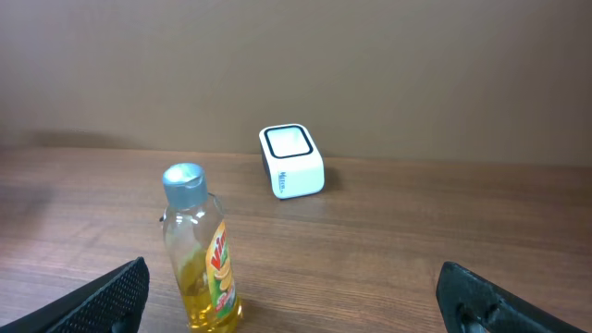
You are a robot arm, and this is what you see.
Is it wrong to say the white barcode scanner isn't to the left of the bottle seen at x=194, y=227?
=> no
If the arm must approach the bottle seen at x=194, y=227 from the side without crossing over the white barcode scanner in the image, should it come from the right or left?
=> left
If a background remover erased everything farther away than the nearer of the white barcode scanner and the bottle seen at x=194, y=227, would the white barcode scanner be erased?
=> yes
